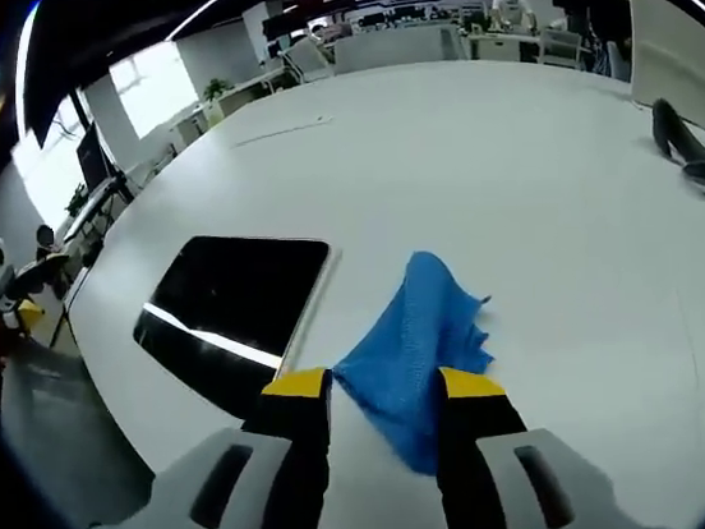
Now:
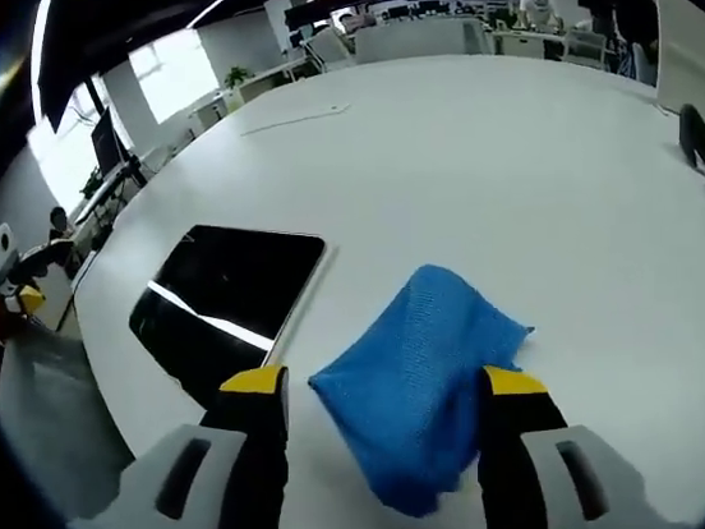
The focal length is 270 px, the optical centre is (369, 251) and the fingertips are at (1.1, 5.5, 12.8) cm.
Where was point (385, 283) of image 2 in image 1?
[387, 278]
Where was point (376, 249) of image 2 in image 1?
[376, 249]
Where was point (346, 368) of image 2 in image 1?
[364, 356]
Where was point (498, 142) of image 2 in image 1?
[480, 146]
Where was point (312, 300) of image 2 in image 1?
[321, 300]
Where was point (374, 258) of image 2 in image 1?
[376, 258]
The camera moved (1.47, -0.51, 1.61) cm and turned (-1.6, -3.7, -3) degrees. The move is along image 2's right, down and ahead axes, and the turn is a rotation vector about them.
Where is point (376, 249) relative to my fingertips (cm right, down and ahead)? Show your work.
Same point in image 1: (376, 249)
Lens distortion: small
Without the rotation = (376, 249) rotated by (1.6, 3.7, 3) degrees = (394, 242)
Parallax in x = 394 - 376 = 18 px
Pixels from centre = 394 - 369 = 25 px
Depth = (focal length * move right - pixels from centre * move ahead) / parallax = (270 * 1.47 - 25 * 1.61) / 18 = (396.9 - 40.25) / 18 = 356.65 / 18 = 19.8 cm
Right of the camera = (x - centre x) * depth / focal length = (376 - 369) * 19.8 / 270 = 0.5 cm
Down from the camera = (y - centre y) * depth / focal length = (249 - 251) * 19.8 / 270 = -0.1 cm
From the fingertips = (right, down, depth) - fingertips = (0.5, -0.1, 19.8) - (1.1, 5.5, 12.8) = (-0.6, -5.6, 7.0) cm
Is that point where the fingertips would close? no
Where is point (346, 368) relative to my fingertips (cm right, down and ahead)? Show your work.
Same point in image 1: (364, 356)
Lens distortion: small
Without the rotation = (364, 356) rotated by (1.6, 3.7, 3) degrees = (376, 347)
Parallax in x = 376 - 346 = 30 px
Pixels from centre = 376 - 369 = 7 px
Depth = (focal length * move right - pixels from centre * move ahead) / parallax = (270 * 1.47 - 7 * 1.61) / 30 = (396.9 - 11.27) / 30 = 385.63 / 30 = 12.9 cm
Right of the camera ~ -1.2 cm
Down from the camera ~ 6.0 cm
From the fingertips = (right, down, depth) - fingertips = (-1.2, 6.0, 12.9) - (1.1, 5.5, 12.8) = (-2.3, 0.5, 0.1) cm
Is that point where the fingertips would close? maybe
